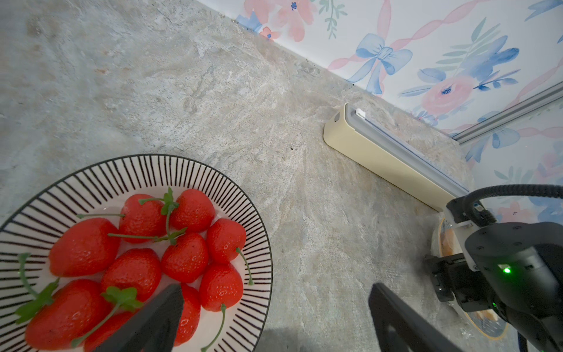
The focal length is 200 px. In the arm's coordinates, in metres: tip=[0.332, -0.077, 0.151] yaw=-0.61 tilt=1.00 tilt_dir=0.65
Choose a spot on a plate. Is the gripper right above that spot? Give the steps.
Plate: pixel (94, 191)
Going straight down, the gripper lands at: (229, 287)
Offset right in the picture ~ -0.120 m
Offset up in the picture ~ 0.070 m
Picture right, in the arm's axes = (cos(yaw), sin(yaw)) = (cos(-0.61), sin(-0.61)) = (0.820, -0.573)
Picture up, in the arm's axes = (-sin(yaw), cos(yaw)) = (0.573, 0.820)
Move = offset right * picture right + offset up * picture up = -0.120 * (0.820, -0.573) + 0.070 * (0.573, 0.820) = (-0.058, 0.126) m
New position = tip + move = (0.332, -0.077) + (-0.058, 0.126) = (0.274, 0.049) m
Length of the move = sqrt((-0.058)**2 + 0.126**2) = 0.139 m
Lined up (within 0.02 m)? 0.139 >= 0.02, so no
